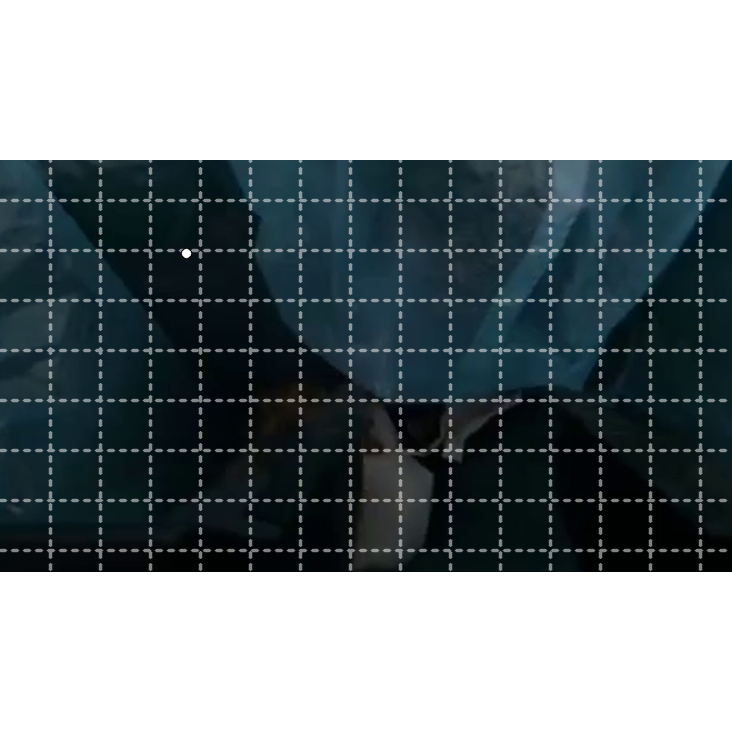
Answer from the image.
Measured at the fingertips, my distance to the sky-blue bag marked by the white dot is 9.6 cm.
